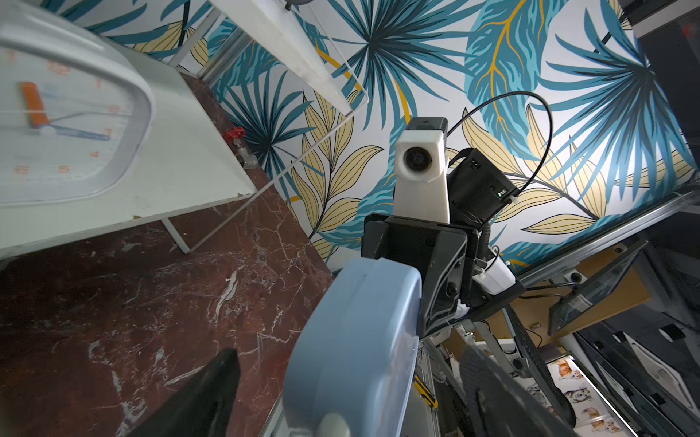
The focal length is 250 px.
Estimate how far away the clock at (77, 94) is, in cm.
13.2
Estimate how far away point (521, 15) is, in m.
0.595
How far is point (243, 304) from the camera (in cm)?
43.9
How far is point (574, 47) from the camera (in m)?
0.588
